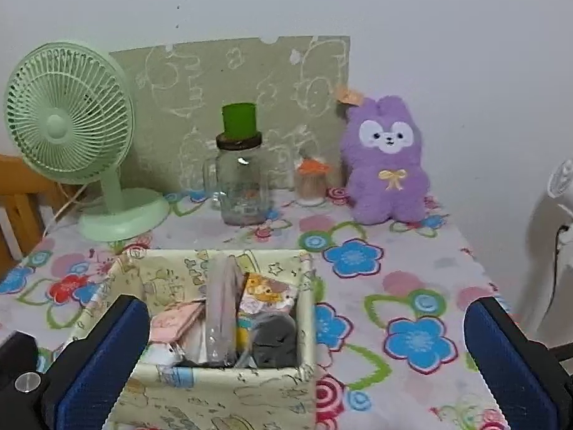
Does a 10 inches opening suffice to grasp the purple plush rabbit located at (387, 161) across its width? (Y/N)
Y
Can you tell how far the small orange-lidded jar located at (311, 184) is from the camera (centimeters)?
64.4 centimeters
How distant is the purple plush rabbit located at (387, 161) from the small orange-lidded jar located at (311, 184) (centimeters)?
13.5 centimeters
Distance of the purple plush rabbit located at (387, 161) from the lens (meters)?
0.588 meters
